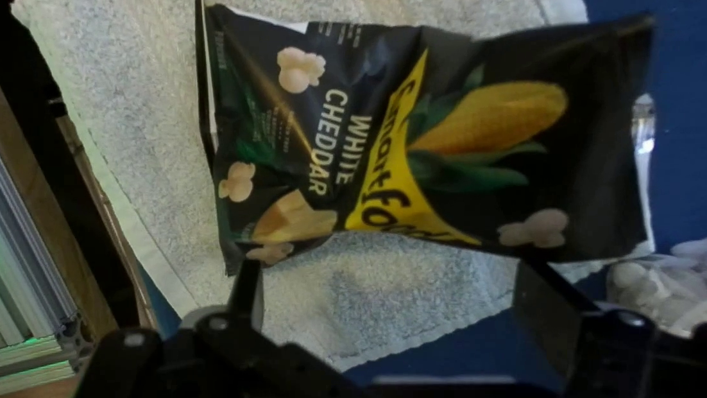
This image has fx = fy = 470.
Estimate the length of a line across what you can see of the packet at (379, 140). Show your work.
Physical size ≈ 15.4 cm
Endpoints: (200, 135), (634, 148)
Size in the image = sqrt((634 - 200)^2 + (148 - 135)^2) = 434 px
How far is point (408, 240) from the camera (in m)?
0.225
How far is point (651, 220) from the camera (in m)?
0.216
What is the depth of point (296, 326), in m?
0.245
